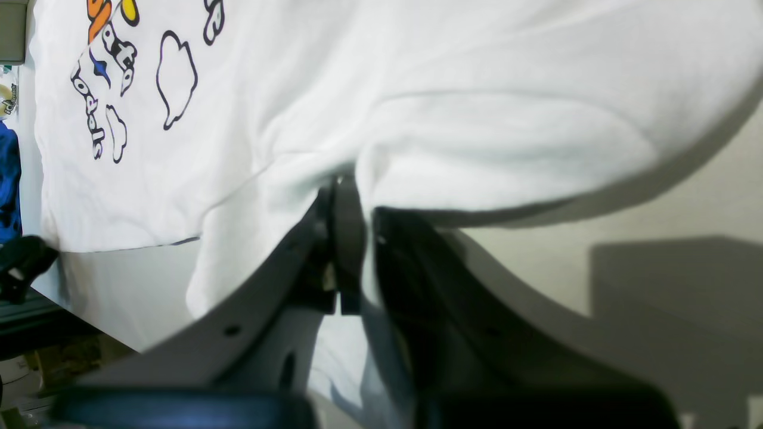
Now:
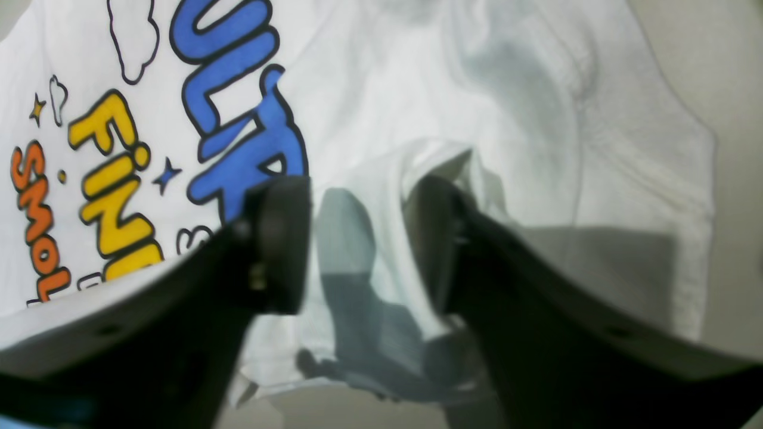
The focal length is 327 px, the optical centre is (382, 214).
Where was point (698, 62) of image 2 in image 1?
out of view
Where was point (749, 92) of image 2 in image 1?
out of view
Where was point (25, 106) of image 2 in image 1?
out of view
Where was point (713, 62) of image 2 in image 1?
out of view
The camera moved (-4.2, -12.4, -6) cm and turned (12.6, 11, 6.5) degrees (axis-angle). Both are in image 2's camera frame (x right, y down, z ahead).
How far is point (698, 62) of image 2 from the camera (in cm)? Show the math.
Match in image 1: out of view, so can't triangulate
Depth by eye ≈ 11.3 cm
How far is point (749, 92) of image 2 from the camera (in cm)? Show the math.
Match in image 1: out of view, so can't triangulate
Depth by eye ≈ 10.8 cm
